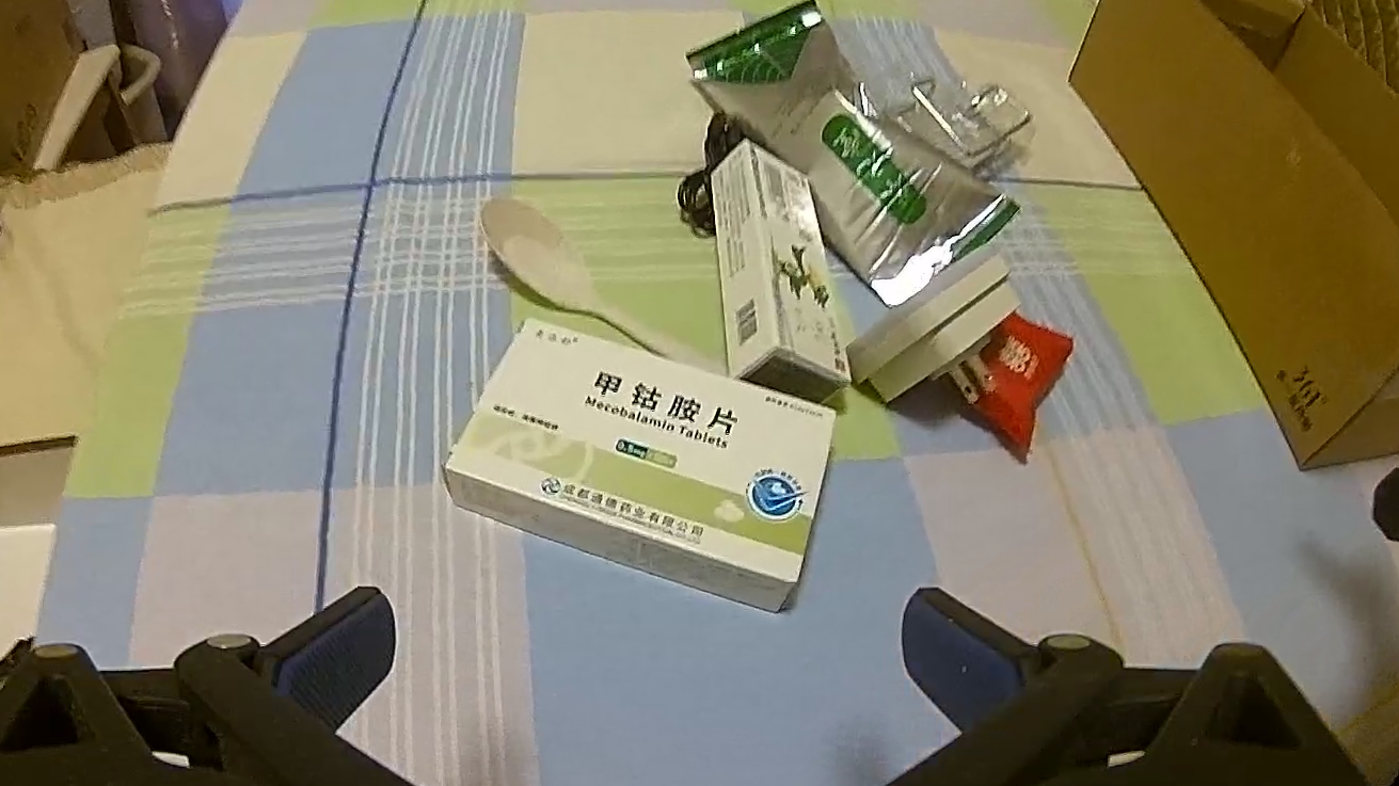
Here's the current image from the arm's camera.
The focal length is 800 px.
object width the white product box at (620,452):
74 mm
distance from the brown cardboard box at (1307,260) to the white product box at (620,452):
354 mm
the white product box at (620,452) maximum length:
120 mm
depth reading for the white product box at (620,452):
265 mm
